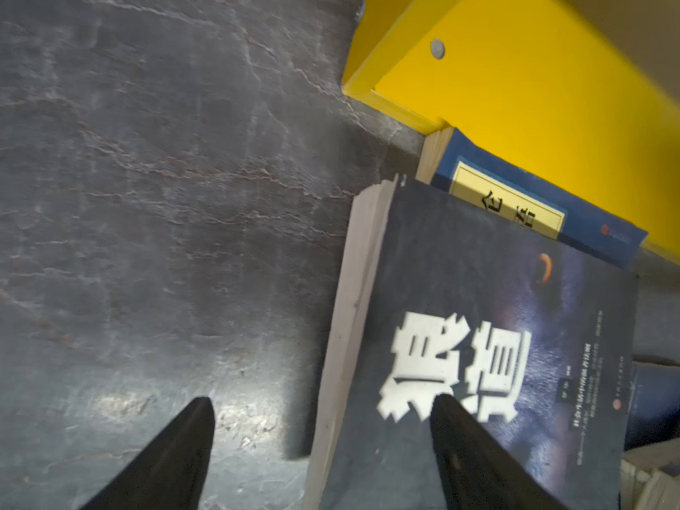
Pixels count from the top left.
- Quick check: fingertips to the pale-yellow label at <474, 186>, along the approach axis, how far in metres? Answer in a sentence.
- Depth-wise, along the approach, the pale-yellow label at <474, 186> lies in front of the fingers by 0.094 m.
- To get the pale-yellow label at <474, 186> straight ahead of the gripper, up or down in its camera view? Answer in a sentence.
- To point straight at the pale-yellow label at <474, 186>, the robot's hand shifts in its camera picture up.
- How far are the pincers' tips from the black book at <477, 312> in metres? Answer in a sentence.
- Right now, the black book at <477, 312> is 0.097 m from the gripper tips.
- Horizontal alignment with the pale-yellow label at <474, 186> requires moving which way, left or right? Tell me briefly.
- The pale-yellow label at <474, 186> lies to the gripper's right.
